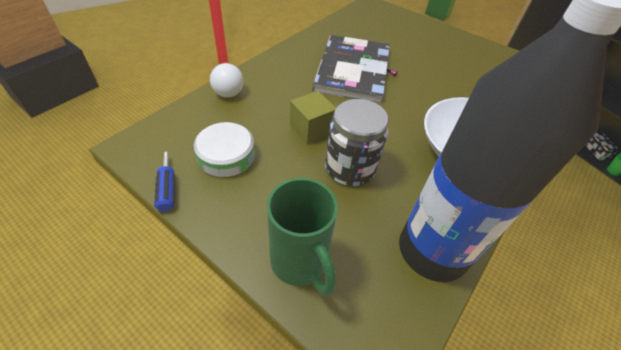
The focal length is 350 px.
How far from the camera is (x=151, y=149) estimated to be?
52.6 centimetres

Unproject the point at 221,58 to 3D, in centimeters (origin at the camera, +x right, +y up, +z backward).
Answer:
(-55.3, 72.1, -214.5)

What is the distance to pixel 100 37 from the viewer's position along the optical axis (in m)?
2.31

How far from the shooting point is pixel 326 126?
0.55 metres

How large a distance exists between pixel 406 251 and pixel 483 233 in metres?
0.11

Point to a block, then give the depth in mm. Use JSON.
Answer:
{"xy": [311, 116], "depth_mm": 516}

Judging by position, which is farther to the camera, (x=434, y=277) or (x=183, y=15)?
(x=183, y=15)

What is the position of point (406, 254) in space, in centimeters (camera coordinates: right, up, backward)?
(11.6, -9.6, -42.7)

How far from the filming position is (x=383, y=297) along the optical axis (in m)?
0.40

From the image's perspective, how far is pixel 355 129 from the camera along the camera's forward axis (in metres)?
0.43

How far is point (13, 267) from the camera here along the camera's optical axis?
4.195 feet

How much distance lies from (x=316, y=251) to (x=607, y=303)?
155.5 centimetres

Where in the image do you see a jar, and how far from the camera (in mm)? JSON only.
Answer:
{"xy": [356, 141], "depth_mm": 436}

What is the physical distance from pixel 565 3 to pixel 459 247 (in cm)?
166.6

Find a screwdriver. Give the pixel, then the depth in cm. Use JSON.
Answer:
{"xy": [165, 186], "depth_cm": 45.2}

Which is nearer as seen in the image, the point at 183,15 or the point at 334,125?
the point at 334,125

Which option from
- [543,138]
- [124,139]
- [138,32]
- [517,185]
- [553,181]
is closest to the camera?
[543,138]

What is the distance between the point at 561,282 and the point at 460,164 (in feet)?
4.73

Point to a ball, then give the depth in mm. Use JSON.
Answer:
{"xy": [226, 80], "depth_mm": 573}

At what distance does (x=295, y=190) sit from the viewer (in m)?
0.37

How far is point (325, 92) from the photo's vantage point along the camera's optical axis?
0.64 metres
